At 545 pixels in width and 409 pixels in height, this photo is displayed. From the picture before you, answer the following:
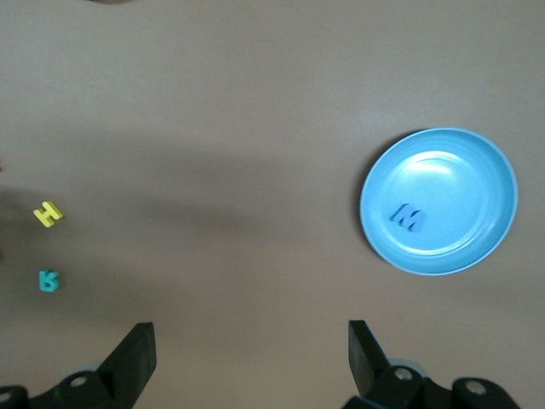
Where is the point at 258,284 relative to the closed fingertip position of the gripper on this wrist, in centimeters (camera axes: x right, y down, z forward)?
(-1.3, 5.8, 33.2)

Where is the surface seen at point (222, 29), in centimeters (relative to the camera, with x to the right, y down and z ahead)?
(-6.8, -23.1, 42.8)

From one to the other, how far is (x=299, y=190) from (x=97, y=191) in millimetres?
299

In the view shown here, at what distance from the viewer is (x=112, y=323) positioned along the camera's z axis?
53.1cm

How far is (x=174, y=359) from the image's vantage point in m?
0.535

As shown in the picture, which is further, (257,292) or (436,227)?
(257,292)

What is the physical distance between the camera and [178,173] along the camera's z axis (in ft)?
1.546

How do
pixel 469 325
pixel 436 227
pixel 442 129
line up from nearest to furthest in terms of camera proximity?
pixel 442 129 < pixel 436 227 < pixel 469 325

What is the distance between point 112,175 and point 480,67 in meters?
0.518

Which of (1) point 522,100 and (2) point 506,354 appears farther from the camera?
(2) point 506,354

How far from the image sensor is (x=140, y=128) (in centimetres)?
46.3

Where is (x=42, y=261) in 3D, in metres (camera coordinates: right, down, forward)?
(-0.369, 0.088, 0.518)

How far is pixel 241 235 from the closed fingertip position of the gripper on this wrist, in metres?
0.321

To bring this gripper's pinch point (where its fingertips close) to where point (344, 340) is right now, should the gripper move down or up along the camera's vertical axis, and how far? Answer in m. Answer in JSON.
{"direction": "down", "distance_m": 0.146}

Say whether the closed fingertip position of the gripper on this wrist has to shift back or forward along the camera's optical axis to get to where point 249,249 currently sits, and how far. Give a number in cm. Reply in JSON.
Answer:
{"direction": "forward", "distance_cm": 32.2}

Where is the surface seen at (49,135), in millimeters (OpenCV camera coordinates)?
(-327, -103, 475)

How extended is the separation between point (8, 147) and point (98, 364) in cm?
37.2

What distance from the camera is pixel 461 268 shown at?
0.439 meters

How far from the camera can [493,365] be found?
0.491 meters

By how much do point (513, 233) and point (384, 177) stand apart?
0.197 m

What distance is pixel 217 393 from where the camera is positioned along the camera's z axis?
1.777ft

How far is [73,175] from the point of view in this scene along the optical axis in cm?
48.5

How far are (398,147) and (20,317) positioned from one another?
0.648 metres

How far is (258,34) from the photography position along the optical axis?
1.396 ft

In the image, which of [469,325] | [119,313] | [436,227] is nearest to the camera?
[436,227]

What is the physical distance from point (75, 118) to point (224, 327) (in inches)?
14.96

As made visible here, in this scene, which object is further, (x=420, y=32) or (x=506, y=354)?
(x=506, y=354)
